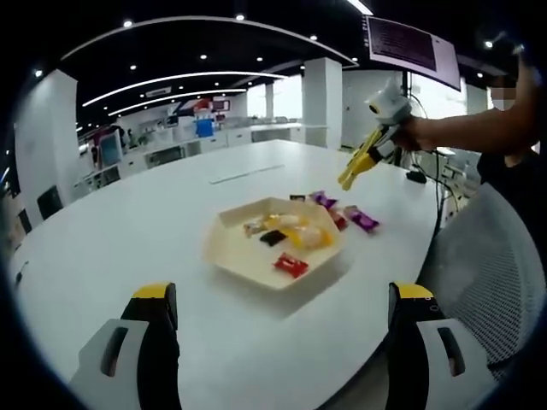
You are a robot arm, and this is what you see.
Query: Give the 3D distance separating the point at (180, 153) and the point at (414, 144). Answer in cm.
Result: 349
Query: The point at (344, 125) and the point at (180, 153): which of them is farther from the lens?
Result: point at (344, 125)
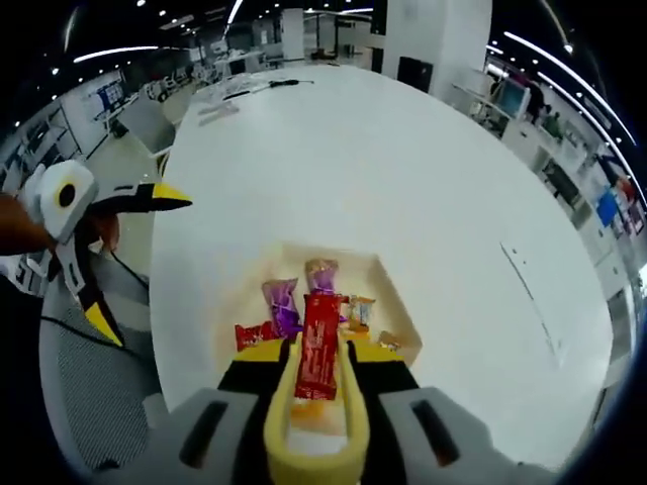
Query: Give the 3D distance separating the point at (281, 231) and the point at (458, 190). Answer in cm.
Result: 36
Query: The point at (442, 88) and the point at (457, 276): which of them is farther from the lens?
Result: point at (442, 88)
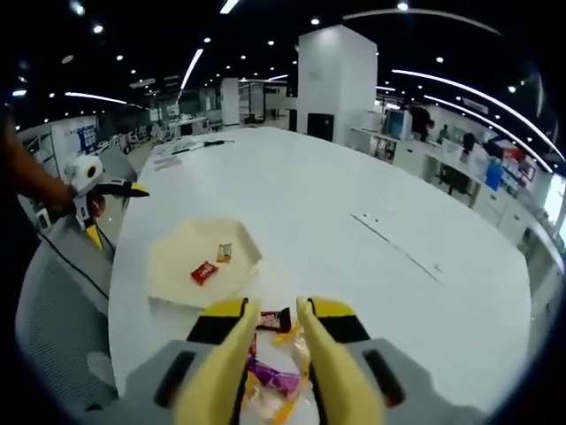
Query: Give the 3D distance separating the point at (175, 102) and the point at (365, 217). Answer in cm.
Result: 718
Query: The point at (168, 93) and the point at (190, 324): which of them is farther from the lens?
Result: point at (168, 93)
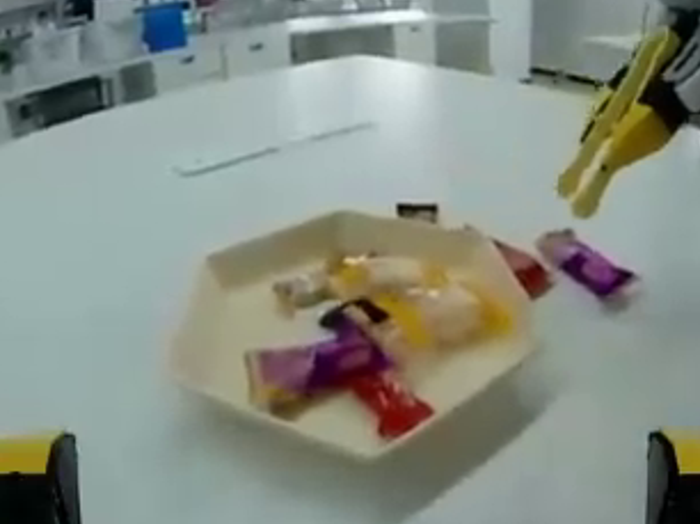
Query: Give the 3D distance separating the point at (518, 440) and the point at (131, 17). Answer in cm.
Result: 264
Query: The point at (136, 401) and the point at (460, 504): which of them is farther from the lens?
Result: point at (136, 401)
